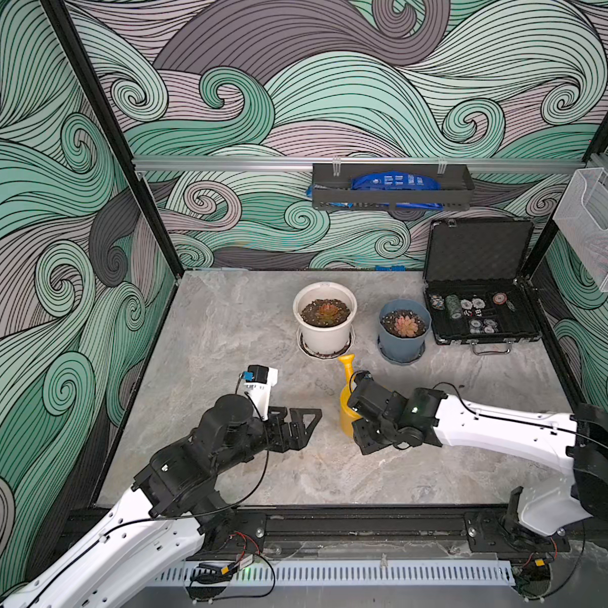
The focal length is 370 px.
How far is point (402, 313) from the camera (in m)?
1.010
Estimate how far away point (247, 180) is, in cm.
103.6
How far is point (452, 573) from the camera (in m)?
0.709
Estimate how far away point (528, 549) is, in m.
0.640
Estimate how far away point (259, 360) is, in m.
1.017
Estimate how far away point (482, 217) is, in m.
1.114
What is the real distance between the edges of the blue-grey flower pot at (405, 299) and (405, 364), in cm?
17.5
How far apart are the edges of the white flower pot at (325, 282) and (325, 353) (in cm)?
19.5
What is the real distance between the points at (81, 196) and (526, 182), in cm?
111.5
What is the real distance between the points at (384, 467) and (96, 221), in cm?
87.7
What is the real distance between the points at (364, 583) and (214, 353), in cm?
64.7
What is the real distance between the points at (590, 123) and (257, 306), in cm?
100.9
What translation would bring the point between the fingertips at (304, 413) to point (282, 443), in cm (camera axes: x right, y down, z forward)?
-2.5, 1.8, -10.4
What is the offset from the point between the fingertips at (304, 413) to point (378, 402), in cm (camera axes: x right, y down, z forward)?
13.2, -5.1, -10.7
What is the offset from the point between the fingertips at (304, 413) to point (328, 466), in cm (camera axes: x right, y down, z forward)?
4.3, 15.9, 12.2
